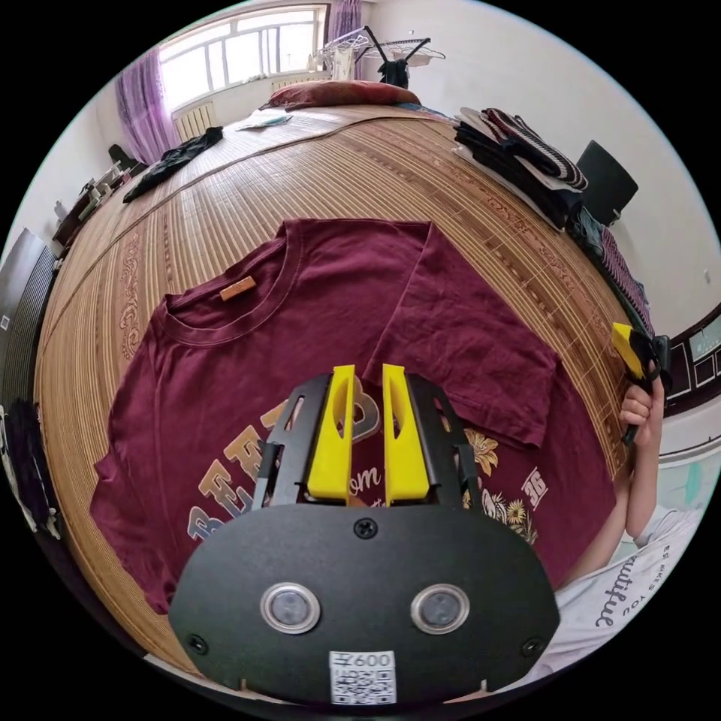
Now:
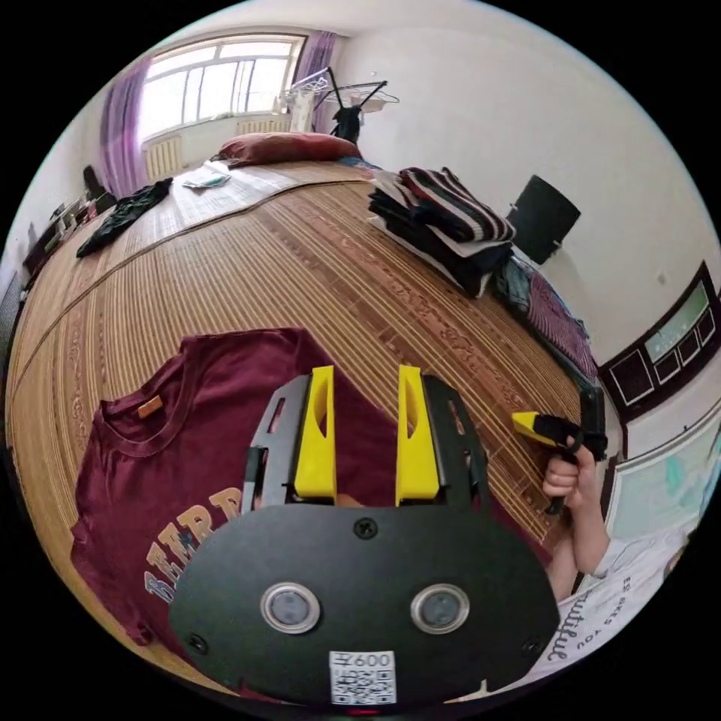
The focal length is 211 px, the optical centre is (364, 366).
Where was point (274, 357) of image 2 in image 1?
[389, 244]
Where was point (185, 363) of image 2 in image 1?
[288, 243]
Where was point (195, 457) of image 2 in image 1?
[298, 337]
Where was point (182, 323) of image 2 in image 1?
[275, 216]
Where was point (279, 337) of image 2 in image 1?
[393, 227]
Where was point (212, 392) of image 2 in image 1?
[323, 269]
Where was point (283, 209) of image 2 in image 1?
[364, 134]
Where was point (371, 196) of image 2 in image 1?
[456, 128]
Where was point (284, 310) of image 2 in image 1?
[389, 209]
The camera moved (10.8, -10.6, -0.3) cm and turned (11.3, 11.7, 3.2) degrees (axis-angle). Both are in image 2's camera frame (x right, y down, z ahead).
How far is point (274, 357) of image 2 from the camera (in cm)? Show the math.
Same point in image 1: (389, 244)
Lens distortion: too large to triangulate
Estimated depth ≈ 30.9 cm
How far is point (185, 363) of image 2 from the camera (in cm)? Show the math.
Same point in image 1: (288, 243)
Lens distortion: too large to triangulate
Estimated depth ≈ 25.2 cm
